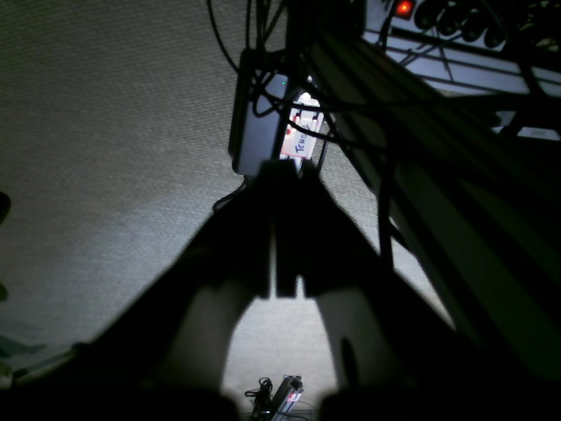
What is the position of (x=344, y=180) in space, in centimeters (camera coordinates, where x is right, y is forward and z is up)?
(14.4, 71.5, 6.8)

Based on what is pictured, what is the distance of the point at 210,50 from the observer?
545mm

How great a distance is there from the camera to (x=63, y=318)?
0.95 m

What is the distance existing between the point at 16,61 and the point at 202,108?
313 millimetres

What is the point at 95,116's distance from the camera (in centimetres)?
59.8

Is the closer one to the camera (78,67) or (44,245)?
(78,67)

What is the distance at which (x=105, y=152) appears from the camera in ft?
2.10

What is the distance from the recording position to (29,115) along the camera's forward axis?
592 mm

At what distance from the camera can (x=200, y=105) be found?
596mm

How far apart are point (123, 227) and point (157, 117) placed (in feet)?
0.97

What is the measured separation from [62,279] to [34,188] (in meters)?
0.29

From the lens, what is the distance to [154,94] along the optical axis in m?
0.58

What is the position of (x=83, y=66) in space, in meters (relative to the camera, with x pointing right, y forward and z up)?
(-0.337, 0.550, 0.246)

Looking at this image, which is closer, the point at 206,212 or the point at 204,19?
the point at 204,19

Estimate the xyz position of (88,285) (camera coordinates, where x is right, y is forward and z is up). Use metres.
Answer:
(-0.519, 0.867, -0.203)

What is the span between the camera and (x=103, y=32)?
523 mm

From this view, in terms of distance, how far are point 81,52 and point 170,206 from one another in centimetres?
33.0

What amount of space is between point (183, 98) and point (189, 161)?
130 millimetres

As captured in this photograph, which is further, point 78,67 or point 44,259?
point 44,259

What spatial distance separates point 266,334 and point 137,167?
0.68 m

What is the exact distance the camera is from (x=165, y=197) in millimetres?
712
